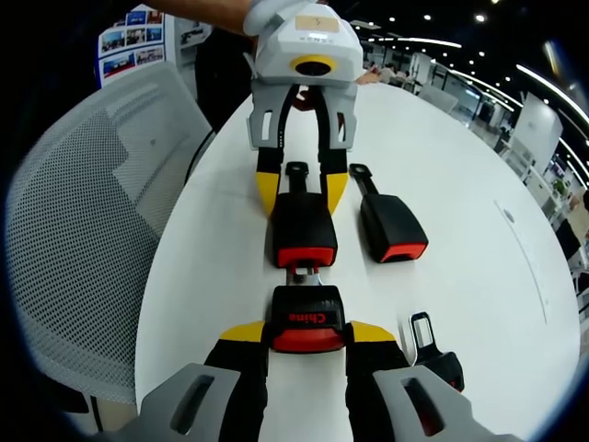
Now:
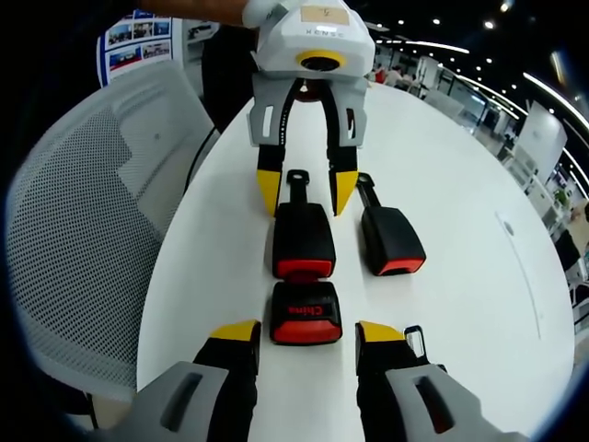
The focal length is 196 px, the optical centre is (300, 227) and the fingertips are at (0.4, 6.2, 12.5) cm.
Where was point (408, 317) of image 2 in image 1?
[412, 304]
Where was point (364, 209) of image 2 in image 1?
[363, 197]
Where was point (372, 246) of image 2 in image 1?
[372, 233]
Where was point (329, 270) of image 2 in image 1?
[331, 257]
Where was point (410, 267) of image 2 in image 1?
[413, 253]
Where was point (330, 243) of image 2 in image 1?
[331, 231]
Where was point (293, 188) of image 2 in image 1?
[292, 179]
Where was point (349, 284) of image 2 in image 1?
[351, 271]
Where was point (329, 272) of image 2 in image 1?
[331, 259]
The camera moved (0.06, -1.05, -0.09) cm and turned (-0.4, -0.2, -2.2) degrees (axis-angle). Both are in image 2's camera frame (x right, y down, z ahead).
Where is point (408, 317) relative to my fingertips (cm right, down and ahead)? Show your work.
Match in image 1: (412, 304)
Lens distortion: too large to triangulate
Depth by eye: about 14.9 cm
Right of the camera: about 10.0 cm
Down from the camera: about 8.4 cm
From the fingertips = (right, down, depth) - fingertips = (10.0, 8.4, 14.9) - (0.4, 6.2, 12.5) = (9.6, 2.2, 2.4) cm
Would the fingertips close on that exact spot? no
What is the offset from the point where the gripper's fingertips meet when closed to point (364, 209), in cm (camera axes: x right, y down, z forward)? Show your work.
Match in image 1: (363, 197)
Lens distortion: small
Corrected for the turn = (363, 197) rotated by (0.4, 0.2, 2.2) degrees = (365, 198)
Disparity in y = 198 - 209 = -11 px
Pixels from centre = 198 - 227 = -29 px
Depth = (focal length * move down - pixels from centre * move ahead) / disparity = (196 * (-1.05) - (-29) * (-0.09)) / (-11) = (-205.8 - 2.61) / (-11) = -208.41 / (-11) = 18.9 cm
Right of the camera: about 6.5 cm
Down from the camera: about -1.9 cm
From the fingertips = (right, down, depth) - fingertips = (6.5, -1.9, 18.9) - (0.4, 6.2, 12.5) = (6.1, -8.1, 6.4) cm
Would the fingertips close on that exact spot? no
